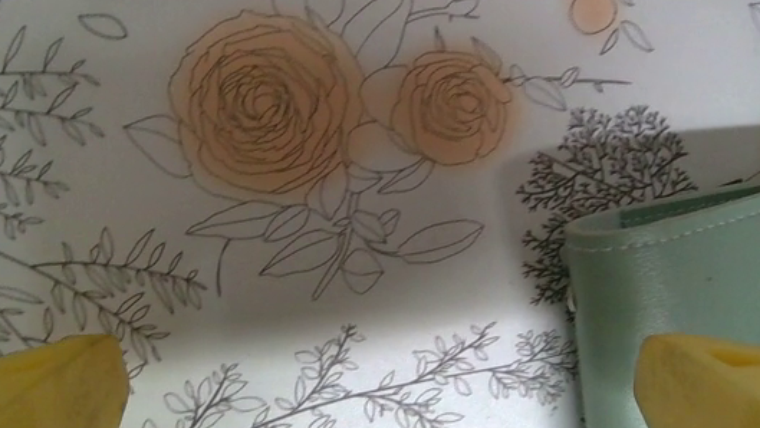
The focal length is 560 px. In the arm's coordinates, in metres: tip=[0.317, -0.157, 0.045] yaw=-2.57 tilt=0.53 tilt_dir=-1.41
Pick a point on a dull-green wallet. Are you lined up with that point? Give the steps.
Dull-green wallet: at (742, 262)
Where the gripper would land: (369, 311)
Gap right in the image ~ 0.077 m
Gap up in the image ~ 0.010 m
Image right, in the arm's axes = (cos(yaw), sin(yaw)) = (cos(-2.57), sin(-2.57)) = (-0.841, -0.541)
Image up, in the arm's axes = (-sin(yaw), cos(yaw)) = (0.541, -0.841)
Move = gap right * image right + gap up * image up = 0.077 * (-0.841, -0.541) + 0.010 * (0.541, -0.841) = (-0.059, -0.050) m
New position = tip + move = (0.317, -0.157) + (-0.059, -0.050) = (0.258, -0.207) m
Distance to move = sqrt((-0.059)**2 + (-0.050)**2) = 0.077 m
Lined up (within 0.02 m)? 0.077 >= 0.02, so no
